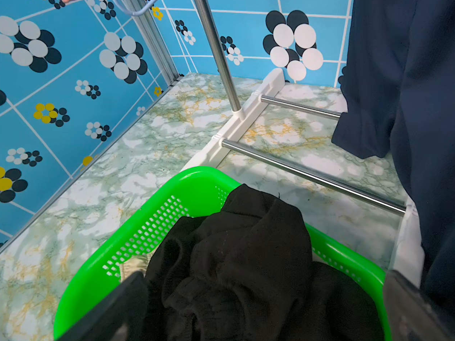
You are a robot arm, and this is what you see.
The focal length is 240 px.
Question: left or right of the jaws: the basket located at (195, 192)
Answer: Left.

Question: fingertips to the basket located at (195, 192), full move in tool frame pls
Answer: Left: 11.2 cm; down: 16.6 cm; forward: 27.9 cm.

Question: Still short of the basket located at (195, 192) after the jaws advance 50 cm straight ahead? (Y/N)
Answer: N.

